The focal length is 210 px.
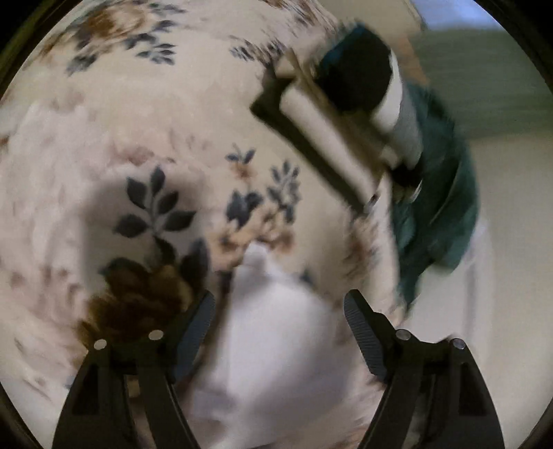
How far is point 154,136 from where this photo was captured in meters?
0.18

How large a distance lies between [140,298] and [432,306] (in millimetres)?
1168

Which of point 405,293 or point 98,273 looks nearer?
point 98,273

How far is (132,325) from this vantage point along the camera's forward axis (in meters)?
0.14

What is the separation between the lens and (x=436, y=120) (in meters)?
0.61

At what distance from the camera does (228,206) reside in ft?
0.74

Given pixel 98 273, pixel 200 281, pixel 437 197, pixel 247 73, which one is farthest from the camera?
pixel 437 197

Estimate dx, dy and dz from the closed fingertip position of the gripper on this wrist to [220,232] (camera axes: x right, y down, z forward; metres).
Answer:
(-0.059, -0.037, 0.084)

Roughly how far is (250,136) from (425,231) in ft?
2.67

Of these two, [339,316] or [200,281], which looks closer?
[200,281]

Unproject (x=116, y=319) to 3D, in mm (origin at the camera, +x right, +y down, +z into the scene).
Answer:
(-133, 70, 127)

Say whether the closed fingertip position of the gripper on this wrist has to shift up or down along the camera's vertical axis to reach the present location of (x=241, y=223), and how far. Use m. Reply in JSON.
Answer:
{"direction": "up", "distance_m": 0.048}

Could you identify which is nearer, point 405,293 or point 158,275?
point 158,275

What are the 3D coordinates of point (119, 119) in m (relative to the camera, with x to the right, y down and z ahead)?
(-0.172, -0.126, 0.156)

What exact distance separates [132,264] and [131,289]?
0.071 feet

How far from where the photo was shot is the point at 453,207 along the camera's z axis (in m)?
0.65

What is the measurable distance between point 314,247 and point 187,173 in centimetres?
21.6

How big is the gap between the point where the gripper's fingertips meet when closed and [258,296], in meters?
0.12

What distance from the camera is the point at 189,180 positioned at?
19.8 cm

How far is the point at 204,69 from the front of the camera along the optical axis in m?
0.23

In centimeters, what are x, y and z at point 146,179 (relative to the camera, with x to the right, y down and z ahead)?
(-12.3, -5.2, 16.6)

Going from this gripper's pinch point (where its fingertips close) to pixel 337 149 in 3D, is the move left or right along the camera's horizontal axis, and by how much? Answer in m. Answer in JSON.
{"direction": "right", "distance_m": 0.097}

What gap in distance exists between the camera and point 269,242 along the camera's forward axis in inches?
10.32

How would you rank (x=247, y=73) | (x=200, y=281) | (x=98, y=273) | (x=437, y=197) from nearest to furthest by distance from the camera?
(x=98, y=273) < (x=200, y=281) < (x=247, y=73) < (x=437, y=197)

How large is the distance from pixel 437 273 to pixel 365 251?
2.606ft

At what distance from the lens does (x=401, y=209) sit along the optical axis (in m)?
0.67

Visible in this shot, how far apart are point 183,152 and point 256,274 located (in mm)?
160
